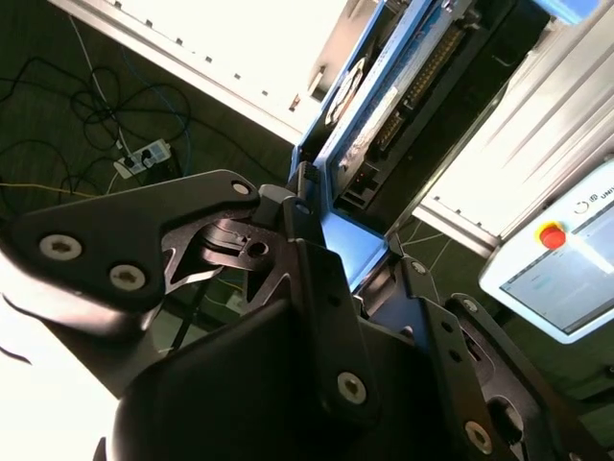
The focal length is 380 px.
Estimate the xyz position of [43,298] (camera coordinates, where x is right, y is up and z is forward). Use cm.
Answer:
(-4.4, -1.2, 6.2)

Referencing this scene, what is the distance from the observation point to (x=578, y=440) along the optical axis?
8.9cm

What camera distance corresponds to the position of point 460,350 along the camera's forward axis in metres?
0.094

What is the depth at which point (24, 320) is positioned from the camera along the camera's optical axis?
0.064 m

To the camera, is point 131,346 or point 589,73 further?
point 589,73

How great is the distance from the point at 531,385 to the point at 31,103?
5.576 ft

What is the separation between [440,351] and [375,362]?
0.058ft

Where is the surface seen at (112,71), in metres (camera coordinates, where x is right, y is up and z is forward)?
(-0.658, 0.535, 1.281)

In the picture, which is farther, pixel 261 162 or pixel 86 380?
pixel 261 162

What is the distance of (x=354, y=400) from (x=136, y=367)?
0.038m

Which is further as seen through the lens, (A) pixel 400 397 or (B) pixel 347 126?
(B) pixel 347 126

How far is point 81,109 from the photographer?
1.349 meters

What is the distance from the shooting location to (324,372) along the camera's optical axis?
0.067 m

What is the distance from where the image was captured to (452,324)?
0.103 meters

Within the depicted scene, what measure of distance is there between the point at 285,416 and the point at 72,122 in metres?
1.618

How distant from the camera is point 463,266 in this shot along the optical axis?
5.247 feet

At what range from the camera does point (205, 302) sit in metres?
1.757
